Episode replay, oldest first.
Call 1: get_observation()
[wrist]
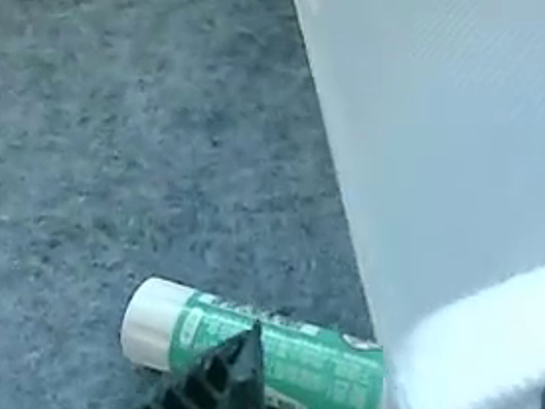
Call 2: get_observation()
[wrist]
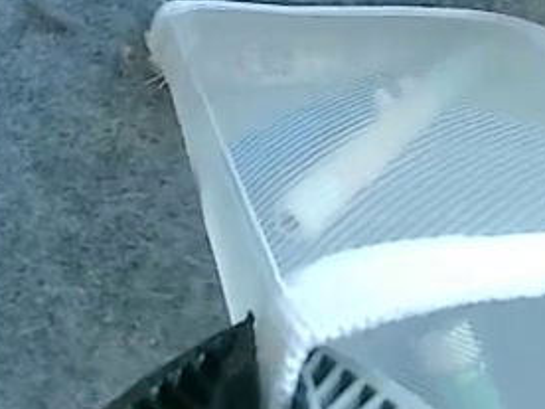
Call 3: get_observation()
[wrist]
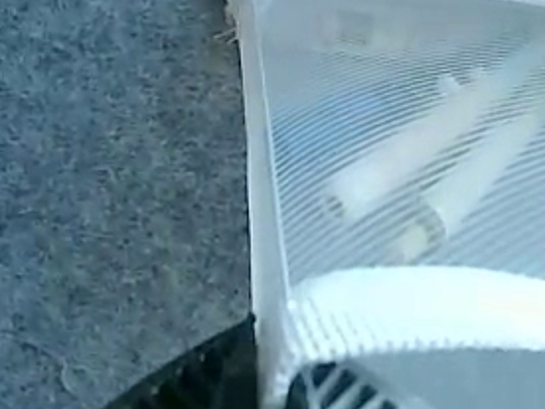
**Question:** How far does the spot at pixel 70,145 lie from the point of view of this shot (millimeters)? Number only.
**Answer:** 294

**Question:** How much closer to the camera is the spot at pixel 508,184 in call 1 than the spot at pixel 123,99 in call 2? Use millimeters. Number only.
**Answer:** 104

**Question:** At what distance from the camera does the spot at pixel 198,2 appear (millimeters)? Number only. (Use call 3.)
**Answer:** 302

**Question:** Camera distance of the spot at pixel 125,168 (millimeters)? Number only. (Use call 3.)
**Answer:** 295

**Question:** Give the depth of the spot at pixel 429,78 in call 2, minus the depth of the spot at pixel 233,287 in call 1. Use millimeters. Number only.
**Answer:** 47

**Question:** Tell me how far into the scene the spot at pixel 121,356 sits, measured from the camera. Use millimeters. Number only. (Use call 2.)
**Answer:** 294

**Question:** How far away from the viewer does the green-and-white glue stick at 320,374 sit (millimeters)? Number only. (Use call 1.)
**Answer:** 187

